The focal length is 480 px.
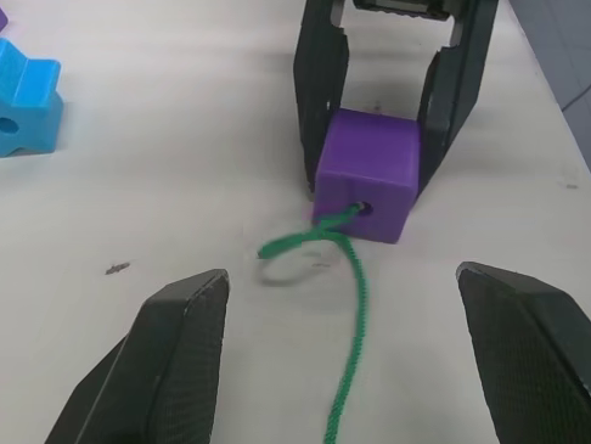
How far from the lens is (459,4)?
15.6 cm

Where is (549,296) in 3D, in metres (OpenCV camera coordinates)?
(0.039, 0.011, 0.072)

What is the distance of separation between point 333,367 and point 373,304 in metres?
0.024

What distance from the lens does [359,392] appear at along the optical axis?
0.124m

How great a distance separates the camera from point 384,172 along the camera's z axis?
0.138 metres

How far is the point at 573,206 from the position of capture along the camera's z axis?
0.543 feet

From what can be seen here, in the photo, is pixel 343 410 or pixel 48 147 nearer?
pixel 343 410

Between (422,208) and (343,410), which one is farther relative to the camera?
(422,208)

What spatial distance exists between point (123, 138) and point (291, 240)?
3.23 inches

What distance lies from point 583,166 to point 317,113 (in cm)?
10.5

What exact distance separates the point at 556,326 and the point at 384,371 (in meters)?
0.068

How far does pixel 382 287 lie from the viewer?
0.476 ft

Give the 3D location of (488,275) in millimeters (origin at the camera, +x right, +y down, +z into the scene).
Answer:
(35, 10, 86)

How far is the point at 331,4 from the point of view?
155 mm

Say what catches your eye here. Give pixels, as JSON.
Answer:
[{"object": "green lace", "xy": [353, 359]}]

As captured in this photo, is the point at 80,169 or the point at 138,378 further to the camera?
the point at 80,169

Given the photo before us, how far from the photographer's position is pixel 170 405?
0.063 m

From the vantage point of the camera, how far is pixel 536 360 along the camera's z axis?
0.066m
